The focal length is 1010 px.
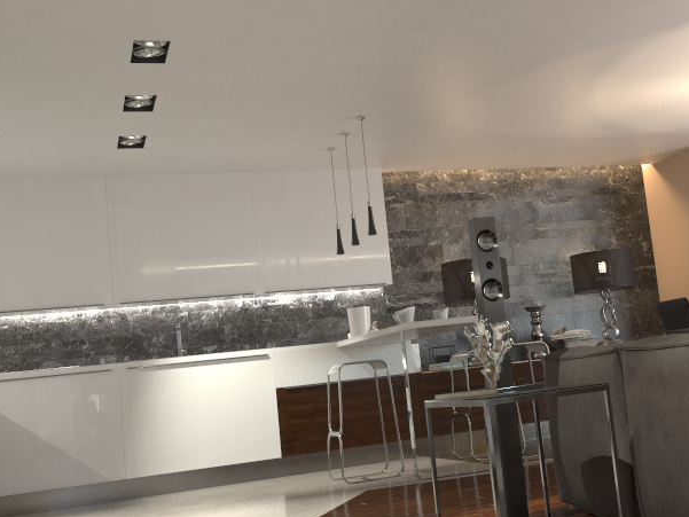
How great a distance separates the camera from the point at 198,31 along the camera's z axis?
17.2 feet

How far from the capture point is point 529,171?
9.67 m

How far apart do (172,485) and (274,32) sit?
392 centimetres

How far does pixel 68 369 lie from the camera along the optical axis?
776cm

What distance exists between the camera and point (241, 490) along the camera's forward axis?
737 centimetres

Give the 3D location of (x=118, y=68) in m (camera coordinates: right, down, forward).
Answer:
(-1.22, -1.05, 5.74)

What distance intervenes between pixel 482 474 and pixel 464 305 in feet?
10.2

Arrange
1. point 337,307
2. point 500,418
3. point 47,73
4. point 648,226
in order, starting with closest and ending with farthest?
1. point 500,418
2. point 47,73
3. point 337,307
4. point 648,226

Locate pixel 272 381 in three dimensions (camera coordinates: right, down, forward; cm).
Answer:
(-55, 96, 809)

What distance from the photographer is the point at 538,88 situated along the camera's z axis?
22.2 feet

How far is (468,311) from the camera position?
30.6ft

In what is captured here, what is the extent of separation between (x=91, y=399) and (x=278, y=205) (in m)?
2.15

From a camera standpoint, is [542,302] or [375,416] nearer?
[375,416]

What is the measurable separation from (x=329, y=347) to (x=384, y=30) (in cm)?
345

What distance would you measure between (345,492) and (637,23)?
3.32m

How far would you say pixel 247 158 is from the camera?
8161mm

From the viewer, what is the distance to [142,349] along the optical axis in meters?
8.56

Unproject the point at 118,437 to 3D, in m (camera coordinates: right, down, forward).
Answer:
(-1.63, 1.31, 7.77)

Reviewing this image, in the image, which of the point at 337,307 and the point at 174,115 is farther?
the point at 337,307

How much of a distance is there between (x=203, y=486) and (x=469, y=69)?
381 cm

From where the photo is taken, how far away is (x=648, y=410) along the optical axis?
3.19 m

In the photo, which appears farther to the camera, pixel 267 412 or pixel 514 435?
pixel 267 412

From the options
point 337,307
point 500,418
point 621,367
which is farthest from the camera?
point 337,307
